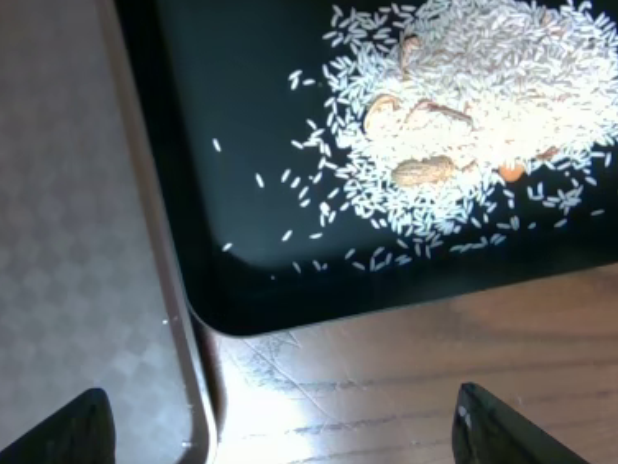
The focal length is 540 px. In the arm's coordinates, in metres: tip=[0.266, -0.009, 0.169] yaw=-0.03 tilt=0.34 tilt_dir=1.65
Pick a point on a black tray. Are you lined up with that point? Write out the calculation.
Black tray: pixel (224, 4)
Going straight down, the gripper lands at: (288, 274)
Error right in the image ≈ -0.032 m
Error up in the image ≈ 0.133 m
Image right, in the arm's axes = (cos(yaw), sin(yaw)) = (cos(-0.03), sin(-0.03)) = (1.000, -0.030)
Image up, in the arm's axes = (-sin(yaw), cos(yaw)) = (0.030, 1.000)
Move = error right × image right + error up × image up = -0.032 × (1.000, -0.030) + 0.133 × (0.030, 1.000) = (-0.028, 0.134) m
Target = tip + move = (0.266, -0.009) + (-0.028, 0.134) = (0.238, 0.125) m
Length of the move = √((-0.028)² + 0.134²) = 0.137 m
Lined up (within 0.02 m)? 0.137 ≥ 0.02, so no
